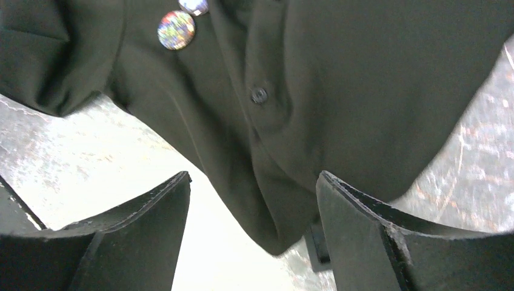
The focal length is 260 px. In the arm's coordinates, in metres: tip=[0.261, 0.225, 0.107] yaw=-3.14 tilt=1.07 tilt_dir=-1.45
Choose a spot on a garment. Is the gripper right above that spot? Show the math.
Garment: at (367, 70)
Going straight down, the gripper lands at: (271, 180)
Error right in the picture ≈ 0.079 m
Error up in the picture ≈ 0.089 m
Picture right, in the arm's axes = (cos(yaw), sin(yaw)) = (cos(-3.14), sin(-3.14)) = (-1.000, -0.002)
Picture up, in the arm's axes = (-sin(yaw), cos(yaw)) = (0.002, -1.000)
Move = error right · picture right + error up · picture up = 0.079 · (-1.000, -0.002) + 0.089 · (0.002, -1.000) = (-0.079, -0.089) m
Target = tip + move = (0.261, 0.225) + (-0.079, -0.089) = (0.182, 0.136) m
Length of the move = √((-0.079)² + (-0.089)²) = 0.119 m
Lined up (within 0.02 m)? 0.119 ≥ 0.02, so no
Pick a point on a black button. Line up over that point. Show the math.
Black button: at (259, 98)
Going straight down, the gripper lands at: (271, 180)
Error right in the picture ≈ -0.009 m
Error up in the picture ≈ 0.067 m
Picture right, in the arm's axes = (cos(yaw), sin(yaw)) = (cos(-3.14), sin(-3.14)) = (-1.000, -0.002)
Picture up, in the arm's axes = (-sin(yaw), cos(yaw)) = (0.002, -1.000)
Move = error right · picture right + error up · picture up = -0.009 · (-1.000, -0.002) + 0.067 · (0.002, -1.000) = (0.009, -0.067) m
Target = tip + move = (0.261, 0.225) + (0.009, -0.067) = (0.270, 0.158) m
Length of the move = √(0.009² + (-0.067)²) = 0.068 m
Lined up before the move (within 0.02 m)? 0.068 ≥ 0.02, so no
